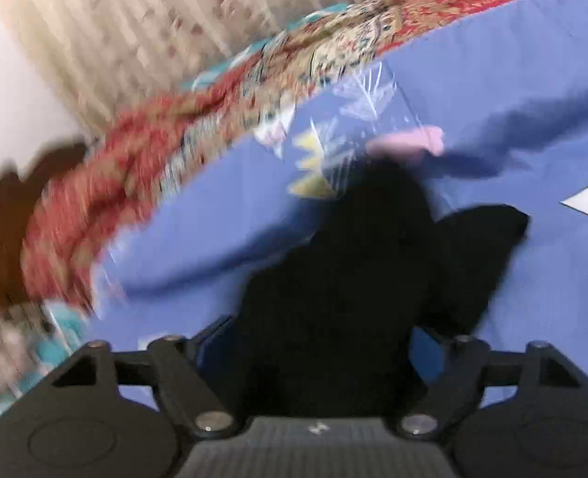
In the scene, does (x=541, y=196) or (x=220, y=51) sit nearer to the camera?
(x=541, y=196)

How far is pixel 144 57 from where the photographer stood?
1046mm

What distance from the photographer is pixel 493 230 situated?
231mm

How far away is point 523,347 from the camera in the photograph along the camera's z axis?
19.1 centimetres

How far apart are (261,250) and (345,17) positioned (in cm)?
50.7

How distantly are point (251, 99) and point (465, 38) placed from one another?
0.34 m

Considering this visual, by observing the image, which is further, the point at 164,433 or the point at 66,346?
the point at 66,346

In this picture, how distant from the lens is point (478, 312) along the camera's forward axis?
0.701ft

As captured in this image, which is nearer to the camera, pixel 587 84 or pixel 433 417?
pixel 433 417

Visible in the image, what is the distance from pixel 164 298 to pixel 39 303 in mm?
397

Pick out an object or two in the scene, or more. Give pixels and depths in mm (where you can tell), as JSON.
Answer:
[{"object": "pants", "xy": [361, 276]}, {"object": "pale curtain", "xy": [138, 1], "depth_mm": 895}, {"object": "red patterned blanket", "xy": [175, 145], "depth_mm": 639}]

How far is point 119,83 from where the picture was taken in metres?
1.11

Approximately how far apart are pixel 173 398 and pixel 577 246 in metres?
0.28

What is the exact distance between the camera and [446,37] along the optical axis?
1.156 ft

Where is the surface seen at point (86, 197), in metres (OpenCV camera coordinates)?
(-0.497, -0.099, 0.722)

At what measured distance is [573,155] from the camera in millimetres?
251

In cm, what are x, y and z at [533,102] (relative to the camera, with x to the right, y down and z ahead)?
(22.4, -13.1, 25.3)

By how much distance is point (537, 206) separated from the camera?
251 mm
